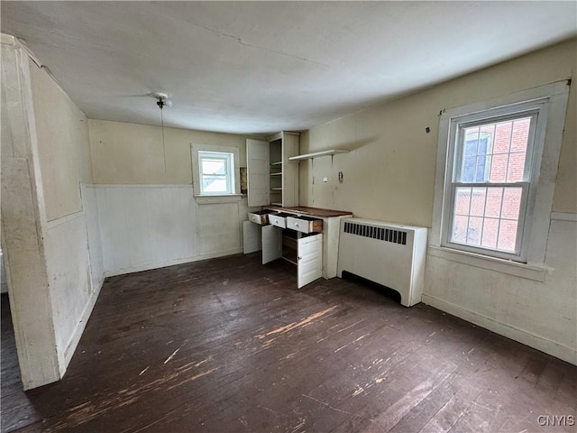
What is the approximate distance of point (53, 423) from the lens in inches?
53.2

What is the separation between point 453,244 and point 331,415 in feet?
6.55

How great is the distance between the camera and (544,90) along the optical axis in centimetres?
179

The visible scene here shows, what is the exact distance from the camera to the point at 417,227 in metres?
2.62

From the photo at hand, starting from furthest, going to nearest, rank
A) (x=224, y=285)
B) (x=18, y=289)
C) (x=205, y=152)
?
(x=205, y=152) → (x=224, y=285) → (x=18, y=289)

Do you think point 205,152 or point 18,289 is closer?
point 18,289

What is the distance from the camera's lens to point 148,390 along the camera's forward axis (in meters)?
1.57

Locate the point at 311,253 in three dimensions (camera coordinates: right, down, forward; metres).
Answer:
(0.31, 0.51, 3.21)

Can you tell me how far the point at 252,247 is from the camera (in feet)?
15.7

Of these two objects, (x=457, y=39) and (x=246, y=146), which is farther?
(x=246, y=146)

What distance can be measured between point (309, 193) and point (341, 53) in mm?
2695

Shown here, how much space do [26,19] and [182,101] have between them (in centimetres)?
139

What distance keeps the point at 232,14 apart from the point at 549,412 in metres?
2.97

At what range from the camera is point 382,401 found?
1468 millimetres

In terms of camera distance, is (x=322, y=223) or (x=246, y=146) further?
(x=246, y=146)

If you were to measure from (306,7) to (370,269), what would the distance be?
2.62 m

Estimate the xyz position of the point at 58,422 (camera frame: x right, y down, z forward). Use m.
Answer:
(-1.32, 1.18, 1.36)

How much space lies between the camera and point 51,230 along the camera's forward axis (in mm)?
1757

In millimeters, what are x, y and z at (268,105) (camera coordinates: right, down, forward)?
(-252, -1370, 2930)

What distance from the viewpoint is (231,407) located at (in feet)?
4.74

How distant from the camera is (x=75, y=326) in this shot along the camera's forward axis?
6.78ft

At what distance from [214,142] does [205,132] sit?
22 cm

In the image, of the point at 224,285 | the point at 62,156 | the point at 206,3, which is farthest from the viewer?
the point at 224,285
